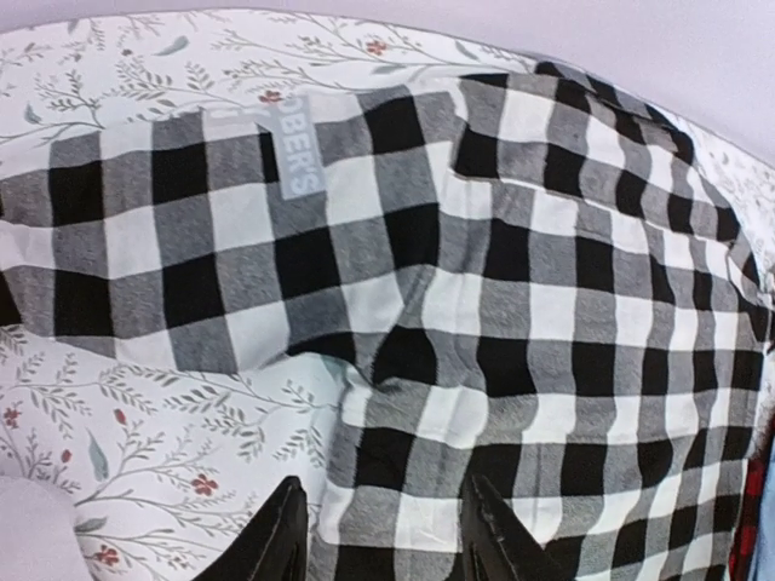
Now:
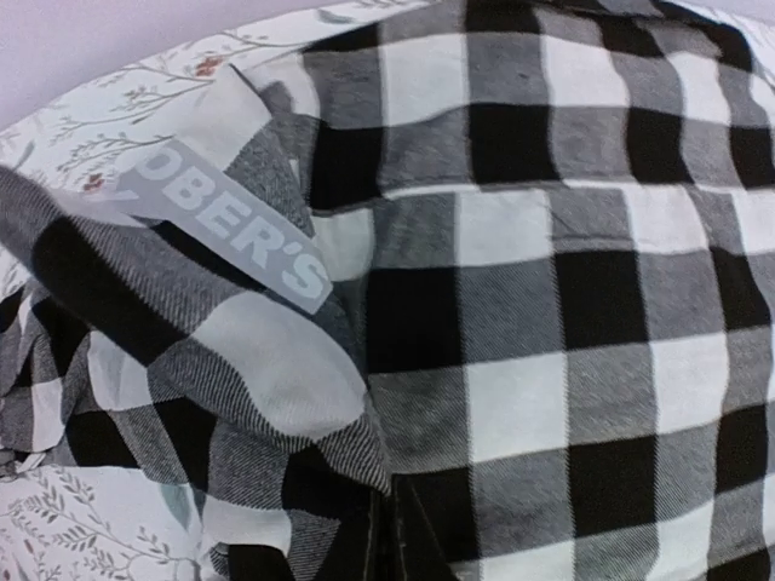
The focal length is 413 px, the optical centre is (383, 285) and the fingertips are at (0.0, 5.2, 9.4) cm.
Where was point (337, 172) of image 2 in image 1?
[474, 156]
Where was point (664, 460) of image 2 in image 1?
[618, 360]
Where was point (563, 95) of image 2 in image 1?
[593, 153]
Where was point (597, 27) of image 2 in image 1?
[614, 116]
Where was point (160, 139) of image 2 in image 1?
[339, 87]
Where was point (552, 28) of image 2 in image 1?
[595, 112]
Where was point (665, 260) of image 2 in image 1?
[626, 255]
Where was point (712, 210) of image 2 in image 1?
[652, 236]
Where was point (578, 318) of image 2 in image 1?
[583, 272]
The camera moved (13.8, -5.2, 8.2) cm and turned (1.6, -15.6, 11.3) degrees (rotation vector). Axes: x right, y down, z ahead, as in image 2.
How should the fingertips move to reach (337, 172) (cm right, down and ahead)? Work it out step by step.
Match in image 1: (474, 156)
Lens distortion: small
Corrected for the turn = (474, 156) rotated by (-1.6, 15.6, -11.3) degrees = (571, 129)
Parallax in x = 571 − 337 = 234 px
Pixels from centre = 571 − 383 = 188 px
Depth = (focal length × move right − pixels from centre × move ahead) ÷ parallax = (413 × 13.8 − 188 × 8.2) ÷ 234 = (5699.4 − 1541.6) ÷ 234 = 4157.8 ÷ 234 = 17.8 cm
Right of the camera ≈ -2.1 cm
Down from the camera ≈ -5.0 cm
Offset = (right, down, depth) − fingertips = (-2.1, -5.0, 17.8) − (0.0, 5.2, 9.4) = (-2.1, -10.2, 8.4) cm
Between the fingers? no
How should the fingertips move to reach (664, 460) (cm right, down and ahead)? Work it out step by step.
Match in image 1: (618, 360)
Lens distortion: large, but it has little effect on this depth
Corrected for the turn = (618, 360) rotated by (-1.6, 15.6, -11.3) degrees = (816, 319)
Parallax in x = 816 − 664 = 152 px
Pixels from centre = 816 − 383 = 433 px
Depth = (focal length × move right − pixels from centre × move ahead) ÷ parallax = (413 × 13.8 − 433 × 8.2) ÷ 152 = (5699.4 − 3550.6) ÷ 152 = 2148.8 ÷ 152 = 14.1 cm
Right of the camera ≈ 12.3 cm
Down from the camera ≈ 7.7 cm
Offset = (right, down, depth) − fingertips = (12.3, 7.7, 14.1) − (0.0, 5.2, 9.4) = (12.3, 2.5, 4.7) cm
Between the fingers? no
